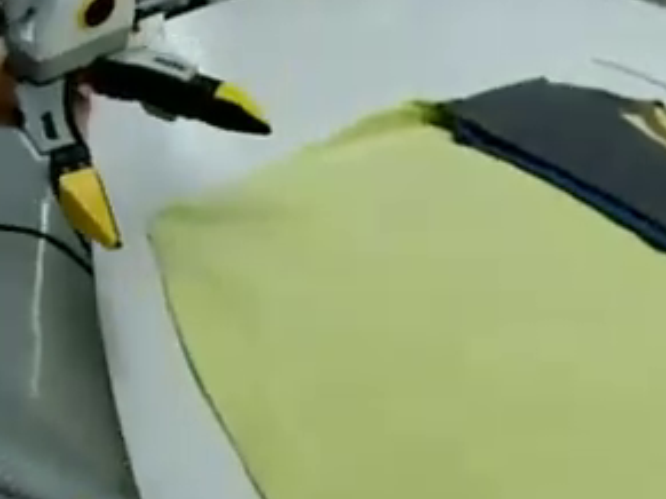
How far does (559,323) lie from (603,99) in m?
0.295

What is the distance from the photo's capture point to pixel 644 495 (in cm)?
13.0

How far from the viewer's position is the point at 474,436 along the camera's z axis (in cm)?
16.9

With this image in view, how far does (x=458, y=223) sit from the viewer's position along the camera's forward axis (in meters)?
0.274

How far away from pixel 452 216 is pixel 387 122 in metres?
0.144

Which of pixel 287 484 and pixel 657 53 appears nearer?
pixel 287 484

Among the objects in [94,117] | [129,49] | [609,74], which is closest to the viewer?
[129,49]

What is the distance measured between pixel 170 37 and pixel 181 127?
0.823 metres

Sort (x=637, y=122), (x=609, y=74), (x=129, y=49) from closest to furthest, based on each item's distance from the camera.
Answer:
(x=129, y=49) → (x=637, y=122) → (x=609, y=74)

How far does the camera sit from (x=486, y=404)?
17.9cm

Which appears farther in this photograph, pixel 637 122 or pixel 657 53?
pixel 657 53

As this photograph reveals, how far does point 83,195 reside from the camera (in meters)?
0.228

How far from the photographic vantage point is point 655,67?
0.479 m

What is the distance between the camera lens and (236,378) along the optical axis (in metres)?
0.218

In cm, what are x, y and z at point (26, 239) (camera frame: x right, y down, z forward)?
(-21.3, -1.8, 29.0)

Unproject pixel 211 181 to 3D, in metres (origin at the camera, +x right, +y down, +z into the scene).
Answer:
(-0.099, -0.057, 0.386)

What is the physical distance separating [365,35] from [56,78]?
0.532 m

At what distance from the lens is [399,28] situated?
705 mm

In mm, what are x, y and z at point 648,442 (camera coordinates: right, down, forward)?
(119, 70, 146)

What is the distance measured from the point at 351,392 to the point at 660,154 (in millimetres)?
288

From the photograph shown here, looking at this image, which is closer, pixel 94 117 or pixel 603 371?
pixel 603 371

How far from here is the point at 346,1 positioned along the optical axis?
102.0 centimetres

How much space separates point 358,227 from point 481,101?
187 millimetres
